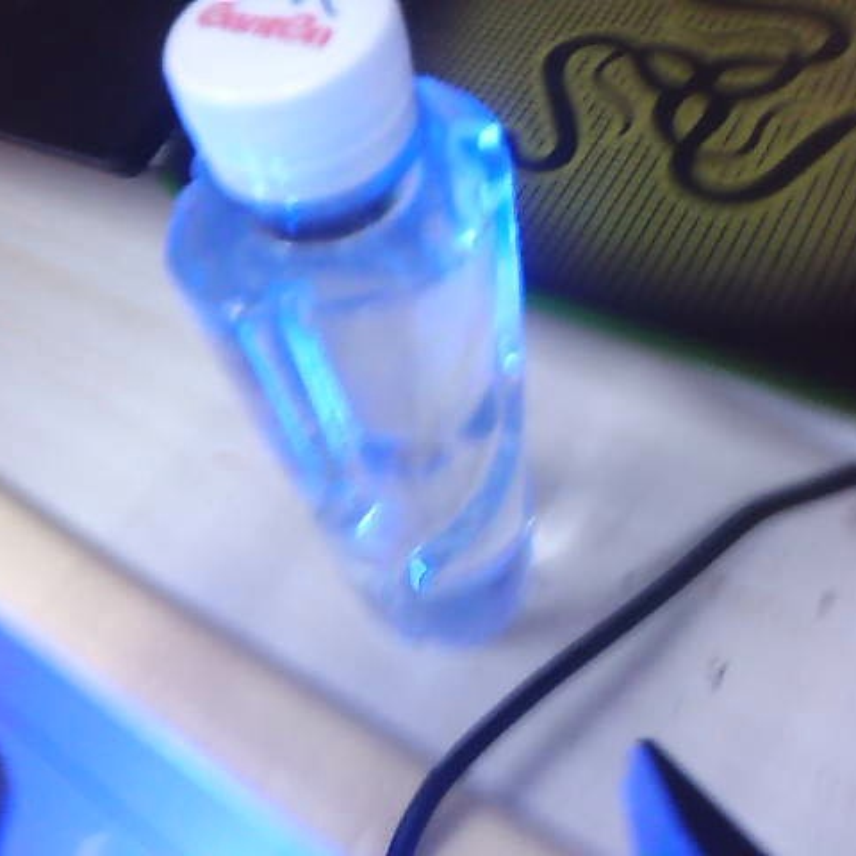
TCP lateral offset to the bottle at <368, 357> = Right by 4 mm
fingertip approach offset of the bottle at <368, 357> = 49 mm
Own-frame vertical gripper shift toward the bottle at <368, 357> = Up
